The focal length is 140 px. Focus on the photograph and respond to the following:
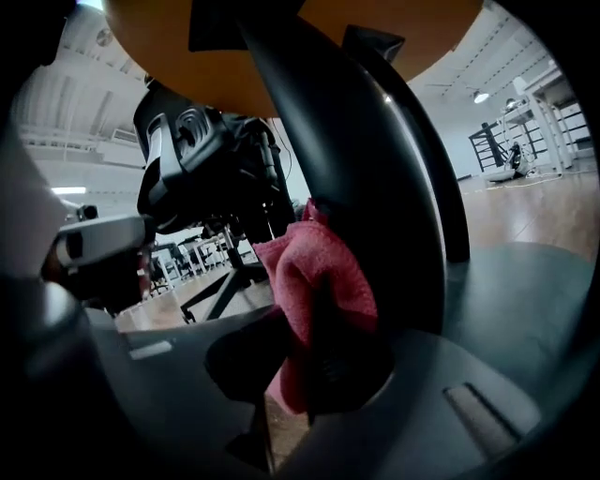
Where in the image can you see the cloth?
[319,271]

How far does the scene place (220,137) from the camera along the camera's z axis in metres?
0.32

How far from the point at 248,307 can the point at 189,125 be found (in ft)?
2.43

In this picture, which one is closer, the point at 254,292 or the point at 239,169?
the point at 239,169

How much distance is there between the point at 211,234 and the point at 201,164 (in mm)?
286

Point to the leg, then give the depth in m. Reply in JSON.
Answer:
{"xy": [375, 188], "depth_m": 0.072}

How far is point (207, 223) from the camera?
0.48m

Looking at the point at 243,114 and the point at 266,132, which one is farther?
the point at 266,132

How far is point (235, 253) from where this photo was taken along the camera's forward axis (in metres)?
0.58

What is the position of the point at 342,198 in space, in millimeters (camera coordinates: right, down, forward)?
(27, -26, 93)

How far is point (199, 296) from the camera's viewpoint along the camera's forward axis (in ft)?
1.70

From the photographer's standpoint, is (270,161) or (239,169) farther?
(270,161)

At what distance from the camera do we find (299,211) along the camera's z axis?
6.959 feet

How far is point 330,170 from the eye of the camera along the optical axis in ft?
0.30

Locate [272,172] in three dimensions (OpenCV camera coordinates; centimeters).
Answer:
(-12.2, -25.8, 52.8)

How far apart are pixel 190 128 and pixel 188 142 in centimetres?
5.2

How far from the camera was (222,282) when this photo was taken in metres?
0.55

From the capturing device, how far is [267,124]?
55.6 centimetres
